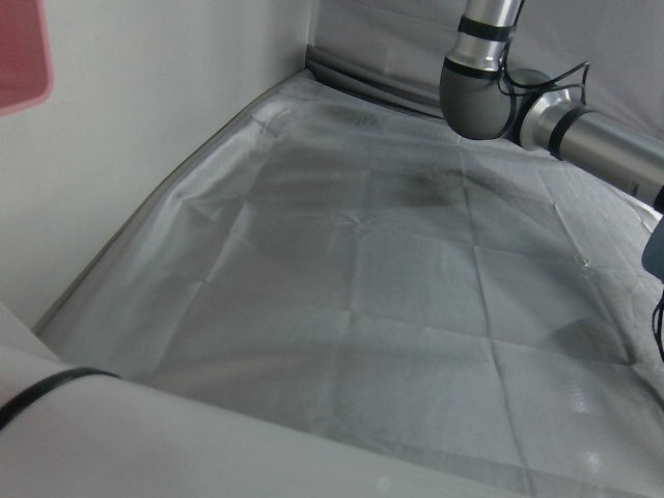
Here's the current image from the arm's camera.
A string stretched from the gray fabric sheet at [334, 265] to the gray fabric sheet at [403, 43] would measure 0.766m.
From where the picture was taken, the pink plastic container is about 0.277m away.
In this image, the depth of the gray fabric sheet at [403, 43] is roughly 1.178m.
